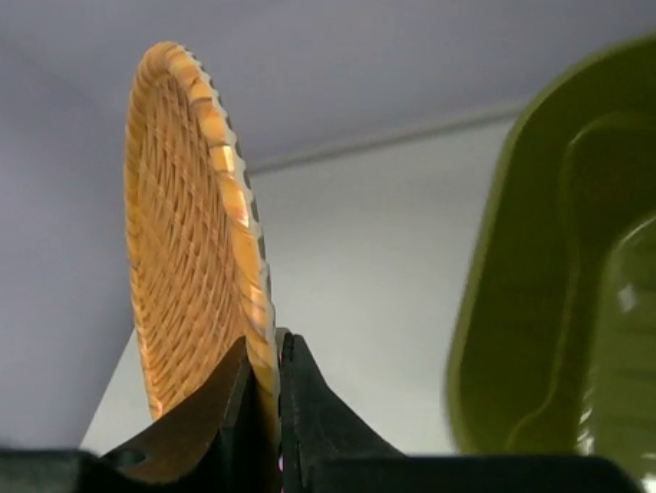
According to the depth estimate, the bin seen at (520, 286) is 370 mm from the camera.
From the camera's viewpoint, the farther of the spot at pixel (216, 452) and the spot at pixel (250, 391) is the spot at pixel (250, 391).
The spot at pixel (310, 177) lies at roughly 789 mm from the camera.
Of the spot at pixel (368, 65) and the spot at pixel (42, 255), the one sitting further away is the spot at pixel (42, 255).
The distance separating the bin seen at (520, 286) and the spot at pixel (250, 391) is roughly 302 mm.
